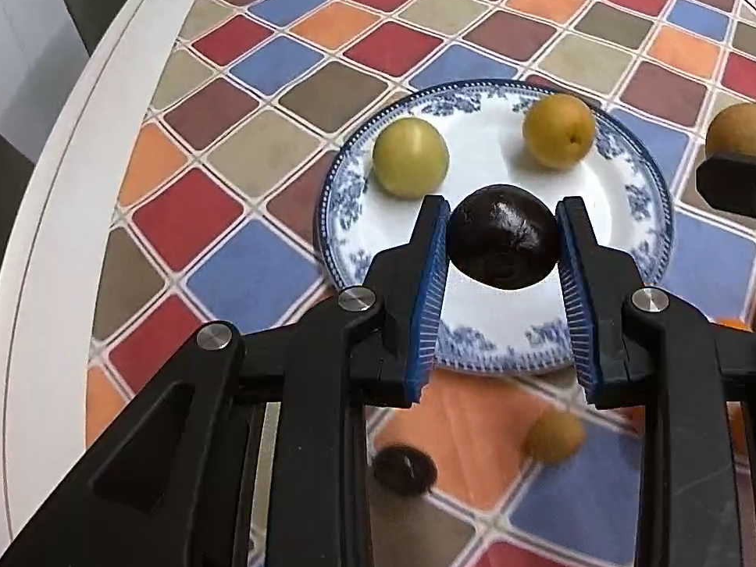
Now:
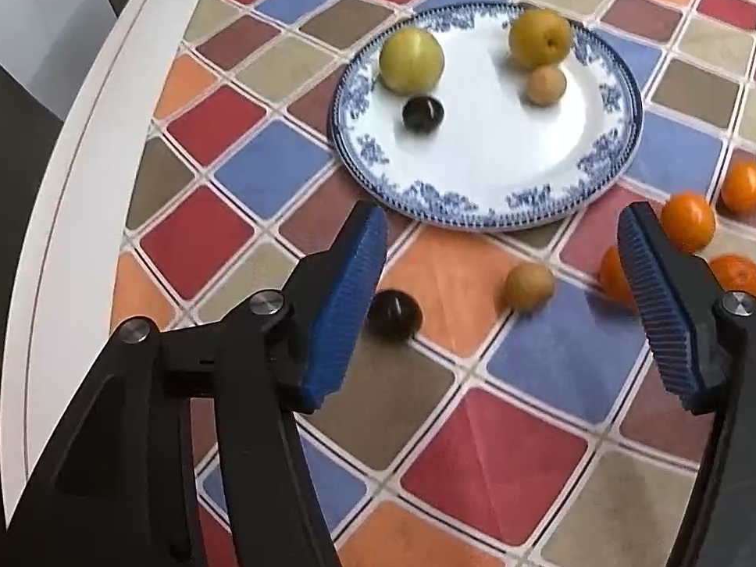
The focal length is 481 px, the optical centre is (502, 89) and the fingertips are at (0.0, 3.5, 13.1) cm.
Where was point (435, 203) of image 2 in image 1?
[445, 341]
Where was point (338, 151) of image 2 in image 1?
[327, 269]
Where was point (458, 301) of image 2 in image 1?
[476, 451]
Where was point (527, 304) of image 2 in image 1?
[553, 454]
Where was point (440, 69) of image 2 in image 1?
[443, 168]
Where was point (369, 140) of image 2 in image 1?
[363, 257]
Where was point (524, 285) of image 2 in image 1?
[549, 434]
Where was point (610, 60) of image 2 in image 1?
[636, 154]
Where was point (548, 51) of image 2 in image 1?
[570, 148]
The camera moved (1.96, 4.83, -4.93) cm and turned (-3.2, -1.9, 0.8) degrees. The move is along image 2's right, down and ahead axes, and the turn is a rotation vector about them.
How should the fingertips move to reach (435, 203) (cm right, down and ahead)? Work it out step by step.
Same point in image 1: (445, 341)
Lens distortion: too large to triangulate
Depth by eye ≈ 27.4 cm
Right of the camera ≈ -3.9 cm
Down from the camera ≈ 6.7 cm
From the fingertips = (right, down, depth) - fingertips = (-3.9, 6.7, 27.4) - (0.0, 3.5, 13.1) = (-3.9, 3.2, 14.3) cm
Between the fingers? no
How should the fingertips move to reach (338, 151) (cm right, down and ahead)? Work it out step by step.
Same point in image 1: (327, 269)
Lens distortion: too large to triangulate
Depth by eye ≈ 29.6 cm
Right of the camera ≈ -10.6 cm
Down from the camera ≈ 4.0 cm
From the fingertips = (right, down, depth) - fingertips = (-10.6, 4.0, 29.6) - (0.0, 3.5, 13.1) = (-10.6, 0.5, 16.5) cm
Between the fingers? no
